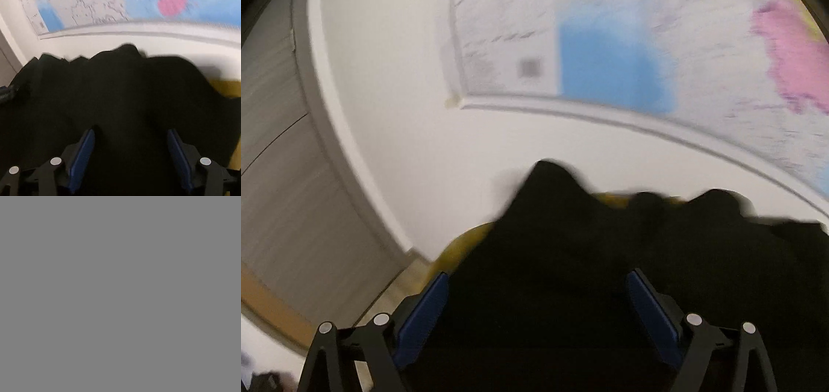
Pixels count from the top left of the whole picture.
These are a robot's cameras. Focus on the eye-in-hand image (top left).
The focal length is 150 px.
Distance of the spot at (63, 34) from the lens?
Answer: It's roughly 32.2 centimetres from the lens.
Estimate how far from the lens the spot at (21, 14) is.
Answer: It's roughly 44.6 centimetres from the lens.
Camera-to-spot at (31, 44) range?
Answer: I'd estimate 60.0 centimetres.
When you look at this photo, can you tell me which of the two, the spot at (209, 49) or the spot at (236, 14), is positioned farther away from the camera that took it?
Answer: The spot at (209, 49), I'd say.
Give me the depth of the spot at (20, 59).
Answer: About 105.9 centimetres from the camera.
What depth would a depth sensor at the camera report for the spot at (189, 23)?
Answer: About 12.8 centimetres from the camera.
